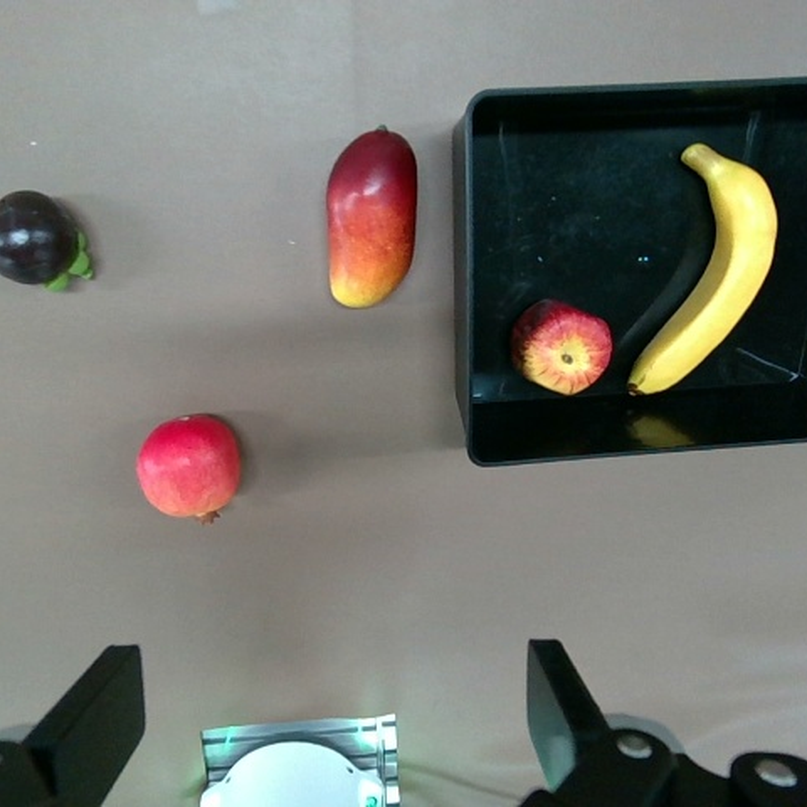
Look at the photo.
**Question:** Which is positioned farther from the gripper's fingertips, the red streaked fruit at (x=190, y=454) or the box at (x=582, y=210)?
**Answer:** The box.

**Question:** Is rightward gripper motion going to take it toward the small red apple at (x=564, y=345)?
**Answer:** Yes.

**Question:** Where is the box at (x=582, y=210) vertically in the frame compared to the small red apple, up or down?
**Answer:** Up.

